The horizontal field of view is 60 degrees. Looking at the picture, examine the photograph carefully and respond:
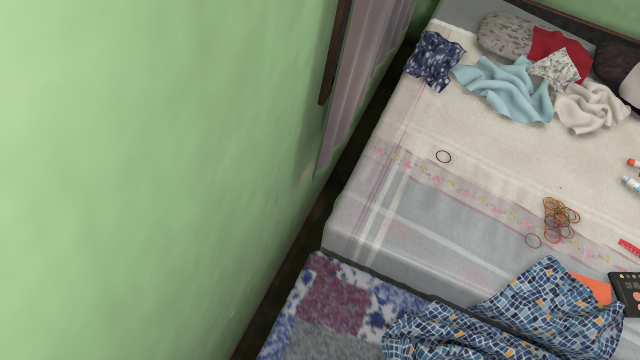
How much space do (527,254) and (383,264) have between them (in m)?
0.56

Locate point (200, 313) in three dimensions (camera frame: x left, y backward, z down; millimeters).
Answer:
(322, -1485, 360)

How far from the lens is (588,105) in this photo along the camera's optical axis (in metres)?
2.58

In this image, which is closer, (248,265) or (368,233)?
(248,265)

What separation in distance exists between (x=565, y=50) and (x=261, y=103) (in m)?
2.07

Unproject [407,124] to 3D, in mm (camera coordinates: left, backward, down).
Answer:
(-388, -2440, -246)

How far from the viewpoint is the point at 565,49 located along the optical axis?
107.02 inches

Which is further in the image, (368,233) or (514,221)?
(514,221)

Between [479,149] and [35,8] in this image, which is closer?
[35,8]

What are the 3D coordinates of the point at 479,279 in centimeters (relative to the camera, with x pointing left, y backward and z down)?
(-58.7, -202.5, 36.6)

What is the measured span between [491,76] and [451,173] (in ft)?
2.18

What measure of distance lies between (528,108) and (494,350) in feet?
3.84

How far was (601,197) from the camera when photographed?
2.35 m

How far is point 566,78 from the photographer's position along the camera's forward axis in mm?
2714

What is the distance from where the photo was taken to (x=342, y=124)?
198.6 centimetres

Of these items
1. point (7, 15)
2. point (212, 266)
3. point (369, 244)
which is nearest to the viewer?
point (7, 15)

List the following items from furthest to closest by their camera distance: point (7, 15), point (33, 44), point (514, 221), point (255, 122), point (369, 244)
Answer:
point (514, 221)
point (369, 244)
point (255, 122)
point (33, 44)
point (7, 15)

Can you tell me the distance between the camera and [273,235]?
6.783 feet

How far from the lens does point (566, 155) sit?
2473 millimetres

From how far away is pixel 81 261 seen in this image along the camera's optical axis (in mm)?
732

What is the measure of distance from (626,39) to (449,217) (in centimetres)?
179.9

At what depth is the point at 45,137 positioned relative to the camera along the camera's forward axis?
553 mm

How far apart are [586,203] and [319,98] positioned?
51.03 inches
